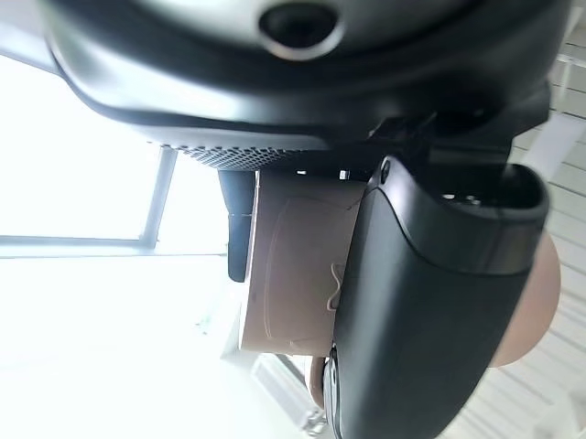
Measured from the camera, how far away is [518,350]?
0.099 metres

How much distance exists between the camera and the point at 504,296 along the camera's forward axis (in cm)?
5.2

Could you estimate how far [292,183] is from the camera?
0.301ft

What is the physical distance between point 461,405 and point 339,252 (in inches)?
1.86

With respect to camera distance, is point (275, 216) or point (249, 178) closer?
point (275, 216)

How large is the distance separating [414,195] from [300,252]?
0.148ft

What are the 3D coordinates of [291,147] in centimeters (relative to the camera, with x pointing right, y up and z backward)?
(-0.3, 1.8, -6.0)

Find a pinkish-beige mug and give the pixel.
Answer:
(294, 274)

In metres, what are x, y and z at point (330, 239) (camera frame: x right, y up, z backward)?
(0.008, -0.003, -0.087)

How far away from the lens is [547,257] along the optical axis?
9.7 cm

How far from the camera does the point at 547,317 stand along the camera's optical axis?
0.098 metres

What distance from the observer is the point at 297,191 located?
0.299 feet

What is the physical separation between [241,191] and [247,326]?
56mm

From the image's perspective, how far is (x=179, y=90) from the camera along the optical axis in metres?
0.048

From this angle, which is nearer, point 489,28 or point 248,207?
point 489,28

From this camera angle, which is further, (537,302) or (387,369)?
(537,302)

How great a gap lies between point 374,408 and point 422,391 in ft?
0.039

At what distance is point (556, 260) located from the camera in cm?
9.9
